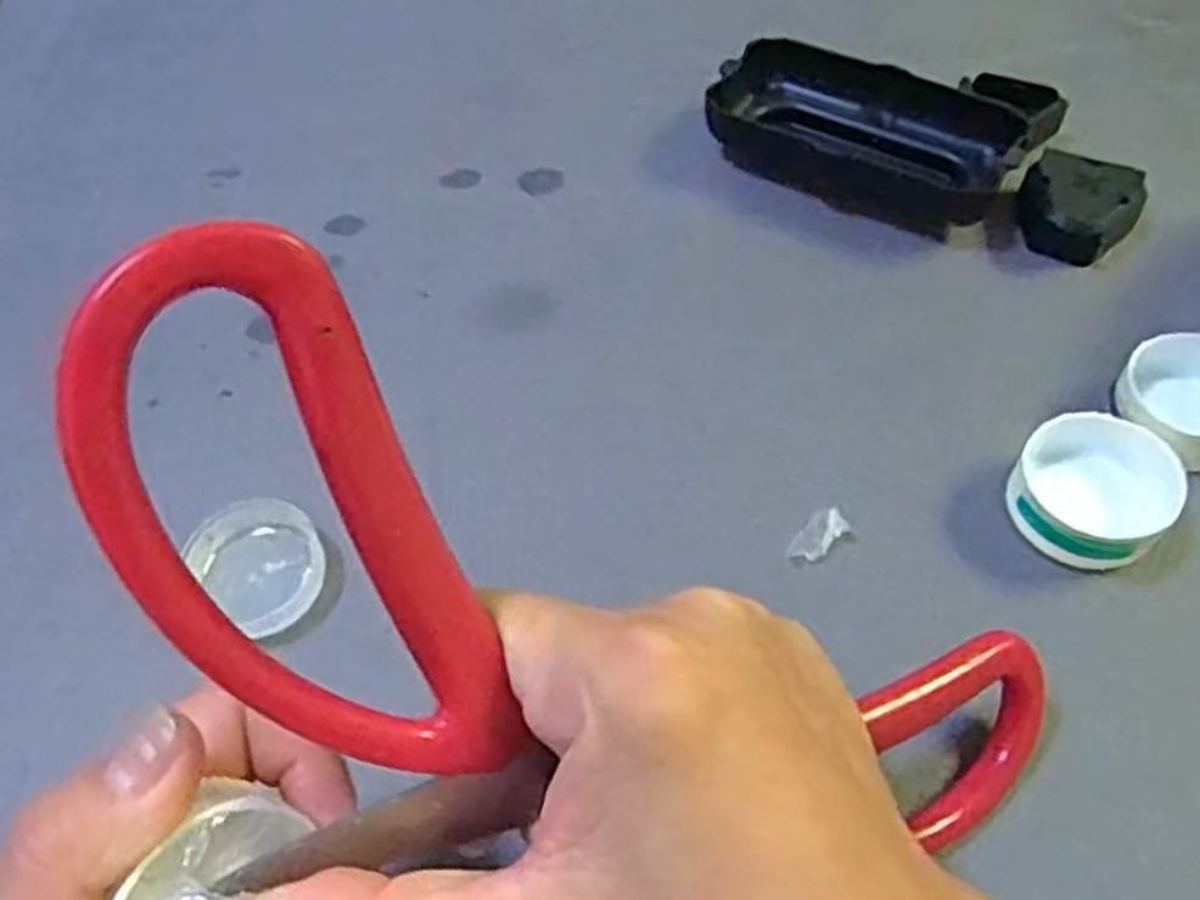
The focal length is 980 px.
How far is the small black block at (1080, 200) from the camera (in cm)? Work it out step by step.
Opposite edges: (1016, 192), (1137, 222)
True span ≈ 4.4 cm
Span in pixels = √((1137 - 1016)² + (222 - 192)²) = 125 px
Distance = focal length · true span / span in pixels = 980 · 4.4 / 125 = 34.5 cm
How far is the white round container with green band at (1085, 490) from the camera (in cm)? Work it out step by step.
Opposite edges: (1004, 490), (1188, 490)
True span ≈ 5.2 cm
Span in pixels = 1188 - 1004 = 184 px
Distance = focal length · true span / span in pixels = 980 · 5.2 / 184 = 27.7 cm
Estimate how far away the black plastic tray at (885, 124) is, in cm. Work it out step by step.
Opposite edges: (707, 87), (1001, 185)
True span ≈ 11.6 cm
Span in pixels = √((1001 - 707)² + (185 - 87)²) = 310 px
Distance = focal length · true span / span in pixels = 980 · 11.6 / 310 = 36.7 cm
